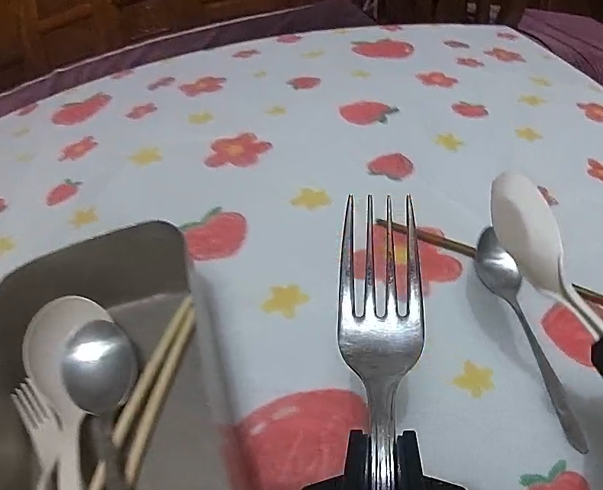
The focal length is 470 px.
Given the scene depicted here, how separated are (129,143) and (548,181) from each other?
378mm

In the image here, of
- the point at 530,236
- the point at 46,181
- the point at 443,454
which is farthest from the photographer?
the point at 46,181

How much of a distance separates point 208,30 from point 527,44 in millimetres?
773

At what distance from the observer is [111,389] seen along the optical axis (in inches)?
8.47

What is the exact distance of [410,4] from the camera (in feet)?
2.838

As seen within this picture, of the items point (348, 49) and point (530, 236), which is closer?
point (530, 236)

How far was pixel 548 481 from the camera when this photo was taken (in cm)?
17.0

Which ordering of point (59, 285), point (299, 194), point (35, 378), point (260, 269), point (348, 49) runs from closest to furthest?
point (35, 378) < point (59, 285) < point (260, 269) < point (299, 194) < point (348, 49)

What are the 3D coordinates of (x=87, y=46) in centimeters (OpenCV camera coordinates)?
(-59.3, -55.5, 110.5)

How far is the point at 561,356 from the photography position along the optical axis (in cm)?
21.9

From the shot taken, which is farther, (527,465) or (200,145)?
(200,145)

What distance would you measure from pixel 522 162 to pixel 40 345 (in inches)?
14.58

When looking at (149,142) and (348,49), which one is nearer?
(149,142)

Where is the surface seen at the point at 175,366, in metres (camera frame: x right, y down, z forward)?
(-0.068, 0.061, 0.236)

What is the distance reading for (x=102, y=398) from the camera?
0.699 ft

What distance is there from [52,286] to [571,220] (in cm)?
34.5

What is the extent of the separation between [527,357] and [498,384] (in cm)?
2.5

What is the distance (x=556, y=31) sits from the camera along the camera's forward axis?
0.965 metres

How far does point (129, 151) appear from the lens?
0.423 m

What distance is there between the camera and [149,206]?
351mm

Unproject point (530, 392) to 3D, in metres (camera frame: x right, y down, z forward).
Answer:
(0.114, 0.072, 0.206)

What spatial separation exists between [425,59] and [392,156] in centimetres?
24.1

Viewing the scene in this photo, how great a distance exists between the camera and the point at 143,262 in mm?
255
